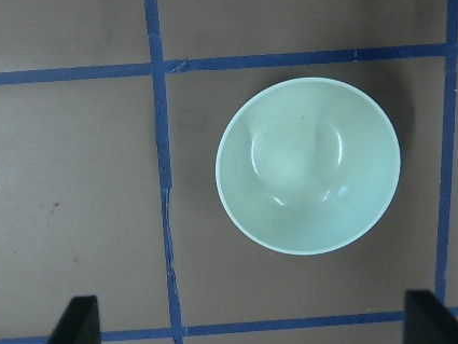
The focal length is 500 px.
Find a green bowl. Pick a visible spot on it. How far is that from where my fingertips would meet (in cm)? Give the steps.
Where the fingertips would meet: at (248, 304), depth ≈ 16.0 cm
Green bowl: at (308, 156), depth ≈ 41.2 cm
Ahead = object depth - fingertip depth = 41.2 - 16.0 = 25.2 cm
Right of the fingertips ≈ 6.8 cm
Down from the fingertips ≈ -3.1 cm
Distance = √(ahead² + right² + down²) = √(25.2² + 6.8² + (-3.1)²) = 26.3 cm
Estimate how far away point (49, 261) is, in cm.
43.2
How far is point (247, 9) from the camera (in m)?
0.386
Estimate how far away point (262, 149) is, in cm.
41.0
